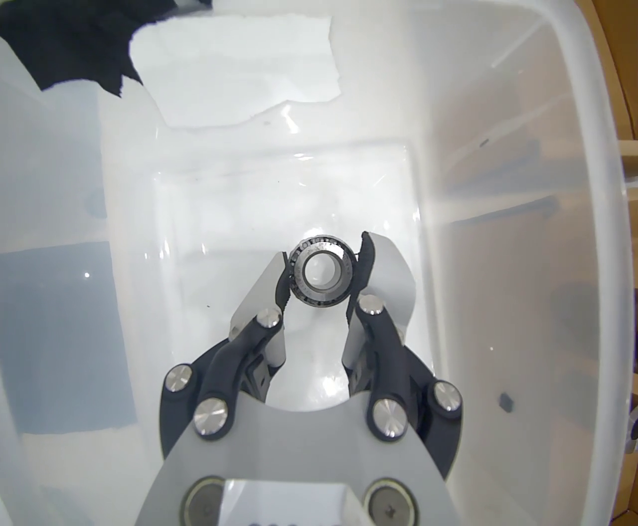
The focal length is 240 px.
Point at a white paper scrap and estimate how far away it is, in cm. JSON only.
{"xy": [239, 70], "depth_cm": 8.3}
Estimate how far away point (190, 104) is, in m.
0.097
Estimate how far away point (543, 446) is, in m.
0.086
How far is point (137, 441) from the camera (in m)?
0.145
